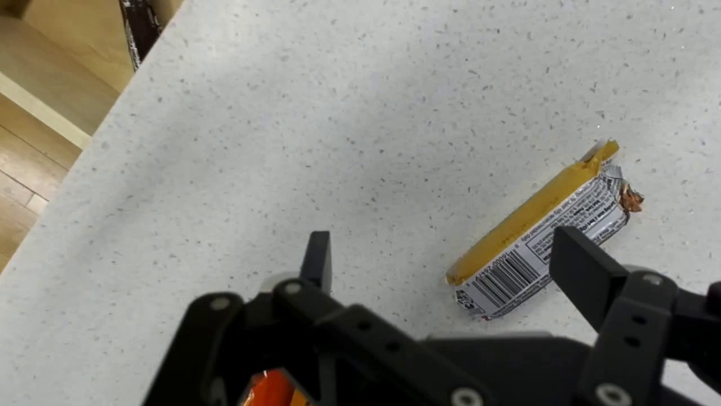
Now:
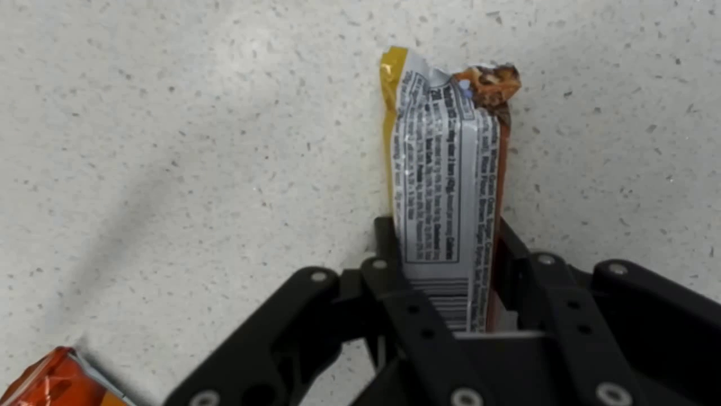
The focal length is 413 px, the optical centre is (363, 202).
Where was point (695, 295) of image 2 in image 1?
on the gripper
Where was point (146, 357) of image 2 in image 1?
hidden
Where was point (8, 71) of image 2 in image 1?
[258, 148]
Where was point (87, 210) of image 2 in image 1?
[295, 240]
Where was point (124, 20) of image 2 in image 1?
[349, 118]
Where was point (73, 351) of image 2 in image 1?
hidden
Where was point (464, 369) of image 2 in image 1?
on the gripper
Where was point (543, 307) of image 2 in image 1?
on the gripper
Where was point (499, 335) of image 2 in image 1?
on the gripper
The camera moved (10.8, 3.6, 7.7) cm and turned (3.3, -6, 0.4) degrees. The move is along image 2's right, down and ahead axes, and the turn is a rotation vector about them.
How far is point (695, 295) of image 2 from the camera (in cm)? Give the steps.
Match in image 1: it moves with the camera, so can't triangulate
Estimated depth ≈ 10.9 cm
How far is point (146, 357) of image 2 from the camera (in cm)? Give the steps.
Match in image 1: hidden, so can't triangulate
Estimated depth ≈ 20.7 cm
